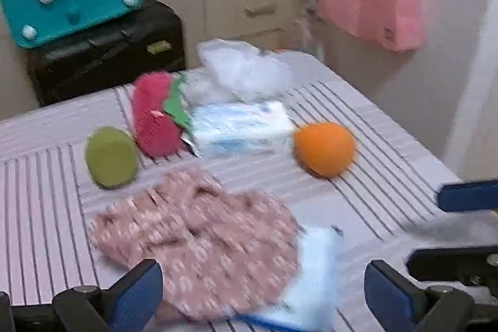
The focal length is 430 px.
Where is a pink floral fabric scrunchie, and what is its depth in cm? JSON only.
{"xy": [227, 252], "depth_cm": 21.1}
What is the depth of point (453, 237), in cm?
27.8
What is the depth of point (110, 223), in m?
0.22
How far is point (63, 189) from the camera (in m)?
0.30
